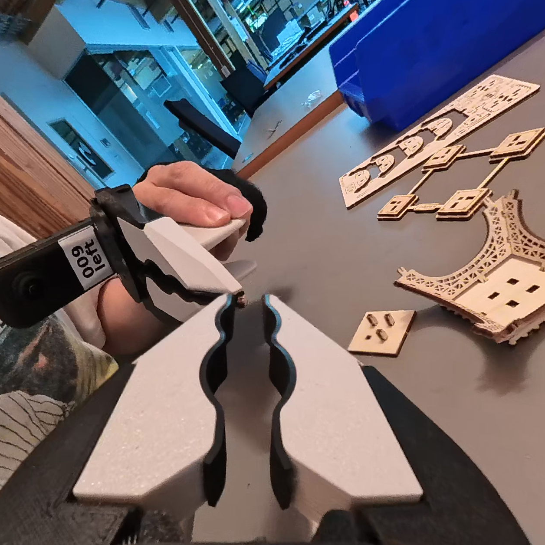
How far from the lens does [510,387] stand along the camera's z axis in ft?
0.47

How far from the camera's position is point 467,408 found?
0.15m

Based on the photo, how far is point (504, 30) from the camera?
15.69 inches

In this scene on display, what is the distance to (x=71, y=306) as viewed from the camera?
0.39 meters

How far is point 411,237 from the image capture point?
10.60 inches

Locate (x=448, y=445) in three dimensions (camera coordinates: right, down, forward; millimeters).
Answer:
(36, 37, 70)

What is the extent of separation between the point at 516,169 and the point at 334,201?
178mm

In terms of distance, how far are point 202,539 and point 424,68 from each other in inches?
18.17

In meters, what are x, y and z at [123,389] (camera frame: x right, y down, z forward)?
(-0.037, 0.029, 0.080)

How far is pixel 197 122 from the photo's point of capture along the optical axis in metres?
1.42

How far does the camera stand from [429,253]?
0.796 feet

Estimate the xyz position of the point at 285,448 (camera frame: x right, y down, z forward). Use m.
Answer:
(0.003, 0.036, 0.067)

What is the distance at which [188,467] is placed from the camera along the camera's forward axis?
61 millimetres

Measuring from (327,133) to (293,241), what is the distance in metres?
0.33

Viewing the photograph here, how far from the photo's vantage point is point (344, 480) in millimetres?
61

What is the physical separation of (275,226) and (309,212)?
0.05 meters
